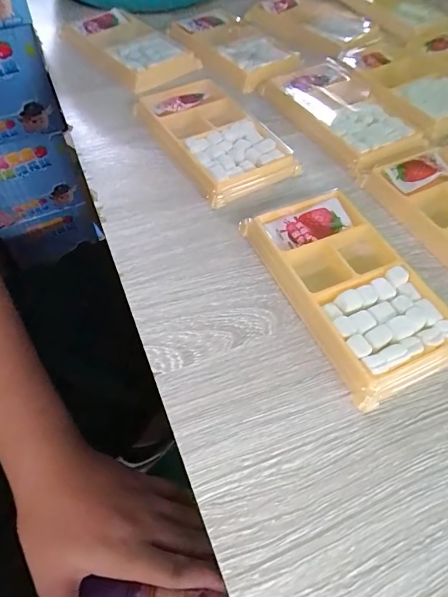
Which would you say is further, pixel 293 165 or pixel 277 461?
pixel 293 165

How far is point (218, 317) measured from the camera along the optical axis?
0.223 m

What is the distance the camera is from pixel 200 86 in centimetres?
32.6

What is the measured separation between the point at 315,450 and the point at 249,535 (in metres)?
0.048

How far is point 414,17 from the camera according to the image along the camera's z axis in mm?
399

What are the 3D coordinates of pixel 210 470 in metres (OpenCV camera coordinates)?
(-0.006, 0.080, 0.177)

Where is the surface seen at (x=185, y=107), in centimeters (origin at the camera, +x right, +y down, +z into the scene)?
(-3.2, -15.7, 31.4)

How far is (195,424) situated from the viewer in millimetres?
189

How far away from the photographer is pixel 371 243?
24.3cm

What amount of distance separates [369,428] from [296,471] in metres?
0.043

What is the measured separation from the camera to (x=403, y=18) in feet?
1.282

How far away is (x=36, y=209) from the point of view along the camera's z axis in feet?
1.925

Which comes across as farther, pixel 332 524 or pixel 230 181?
pixel 230 181

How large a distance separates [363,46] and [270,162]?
0.666 feet

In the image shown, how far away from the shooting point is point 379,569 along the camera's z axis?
6.22 inches

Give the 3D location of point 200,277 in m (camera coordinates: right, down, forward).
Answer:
(-0.015, -0.013, 0.241)

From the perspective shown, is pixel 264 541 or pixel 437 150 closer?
pixel 264 541

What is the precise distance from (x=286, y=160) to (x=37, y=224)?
464mm

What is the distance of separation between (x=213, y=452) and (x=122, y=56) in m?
0.358

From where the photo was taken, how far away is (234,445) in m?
0.184

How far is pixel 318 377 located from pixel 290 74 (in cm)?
27.2

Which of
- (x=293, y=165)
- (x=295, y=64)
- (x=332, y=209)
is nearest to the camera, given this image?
(x=332, y=209)

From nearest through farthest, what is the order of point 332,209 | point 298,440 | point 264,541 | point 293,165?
point 264,541
point 298,440
point 332,209
point 293,165
